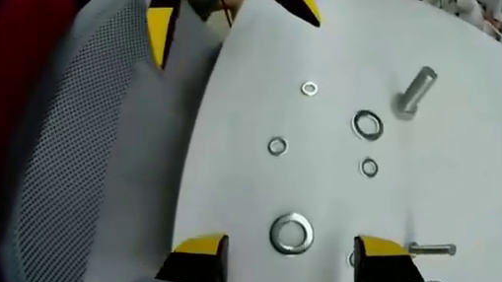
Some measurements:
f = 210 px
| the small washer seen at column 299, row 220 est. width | 3.6cm. |
